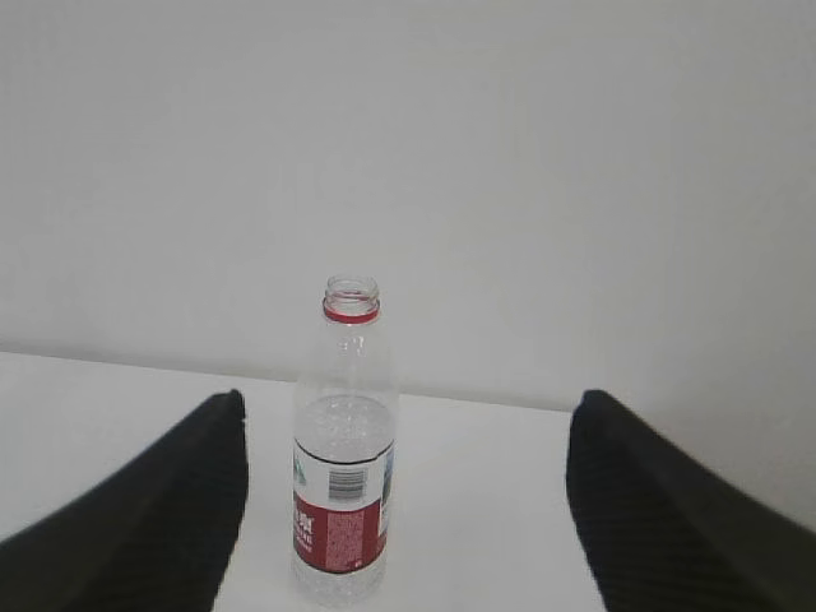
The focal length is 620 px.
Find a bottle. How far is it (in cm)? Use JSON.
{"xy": [347, 395], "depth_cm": 34.5}
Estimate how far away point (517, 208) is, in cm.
54.9
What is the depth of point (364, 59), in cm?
50.4
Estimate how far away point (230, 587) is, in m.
0.414
